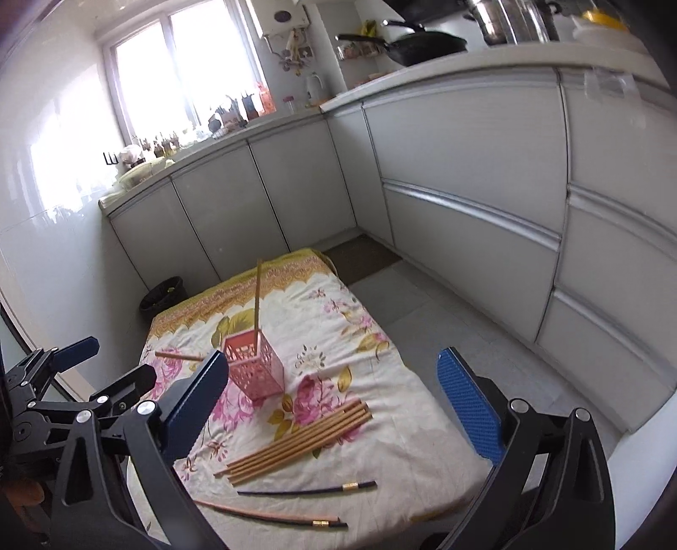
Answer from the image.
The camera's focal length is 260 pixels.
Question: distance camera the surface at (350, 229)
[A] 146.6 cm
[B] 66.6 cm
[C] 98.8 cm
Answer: A

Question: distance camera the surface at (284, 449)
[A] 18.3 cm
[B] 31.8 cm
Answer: B

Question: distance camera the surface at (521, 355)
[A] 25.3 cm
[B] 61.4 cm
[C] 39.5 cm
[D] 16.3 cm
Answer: B

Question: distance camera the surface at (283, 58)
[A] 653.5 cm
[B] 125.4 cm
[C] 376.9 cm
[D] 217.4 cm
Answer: B

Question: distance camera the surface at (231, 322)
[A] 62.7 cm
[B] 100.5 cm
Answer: A

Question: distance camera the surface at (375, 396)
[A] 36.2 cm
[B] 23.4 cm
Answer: A

